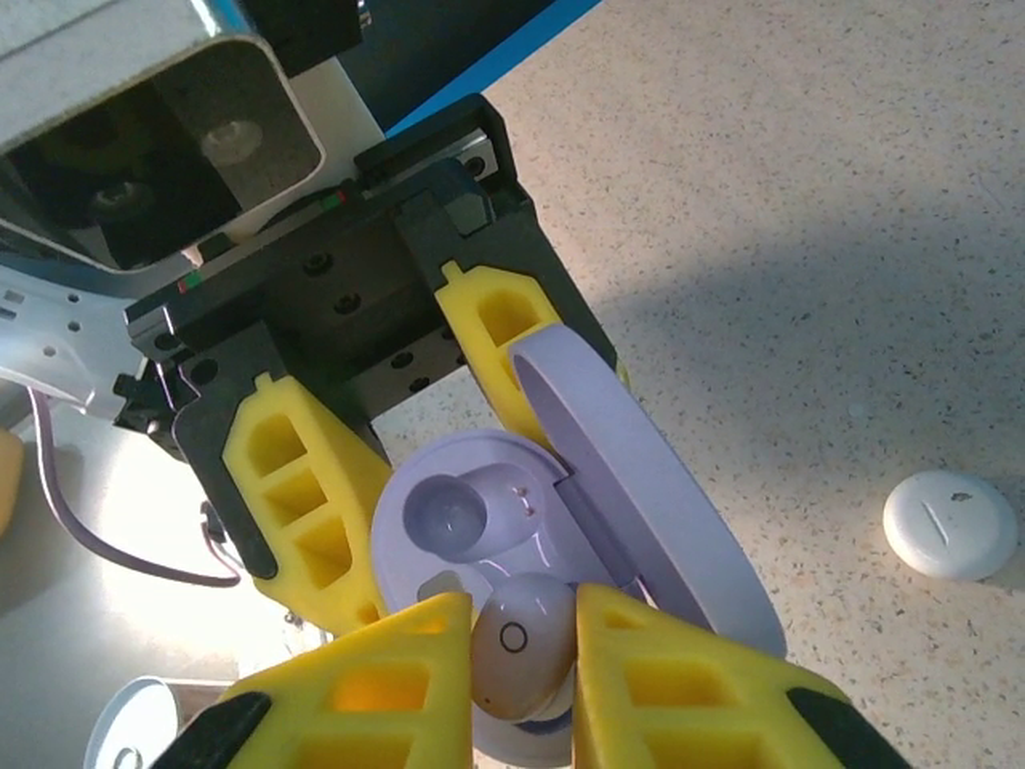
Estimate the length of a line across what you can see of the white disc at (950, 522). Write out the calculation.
Actual size ≈ 4.7 cm
Edges: (950, 471), (950, 579)
Size in pixels = 579 − 471 = 108 px
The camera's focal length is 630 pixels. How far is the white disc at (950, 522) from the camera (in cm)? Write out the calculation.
Depth = focal length × actual size / size in pixels = 630 × 4.7 / 108 = 27.4 cm
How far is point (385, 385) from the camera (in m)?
0.176
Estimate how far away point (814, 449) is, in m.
0.328
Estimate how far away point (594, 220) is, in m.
0.466
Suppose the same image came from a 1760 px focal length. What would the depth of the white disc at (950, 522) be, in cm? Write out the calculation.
Depth = focal length × actual size / size in pixels = 1760 × 4.7 / 108 = 76.6 cm
